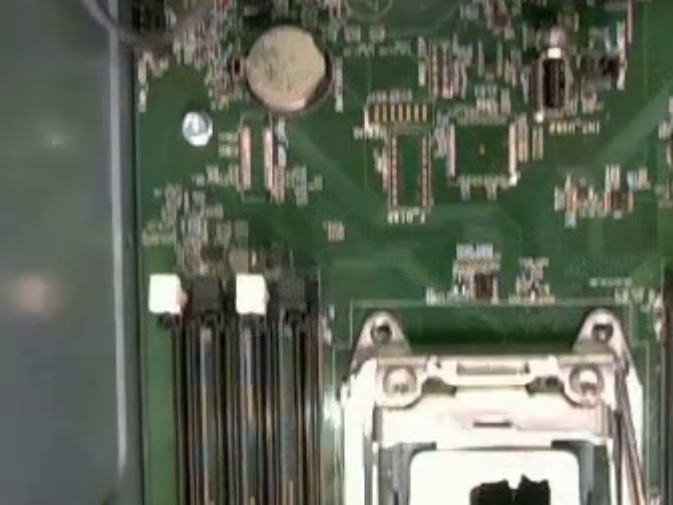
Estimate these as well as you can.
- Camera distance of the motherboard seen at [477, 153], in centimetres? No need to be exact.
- Maybe 20 centimetres.
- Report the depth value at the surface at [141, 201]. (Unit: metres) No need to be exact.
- 0.21 metres from the camera.
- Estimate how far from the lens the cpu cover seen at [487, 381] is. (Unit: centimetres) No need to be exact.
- I'd say 19 centimetres.
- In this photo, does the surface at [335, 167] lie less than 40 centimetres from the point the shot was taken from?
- yes
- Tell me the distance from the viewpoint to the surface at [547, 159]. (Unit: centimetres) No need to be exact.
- 19 centimetres from the camera.
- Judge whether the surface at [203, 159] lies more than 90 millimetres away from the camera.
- yes
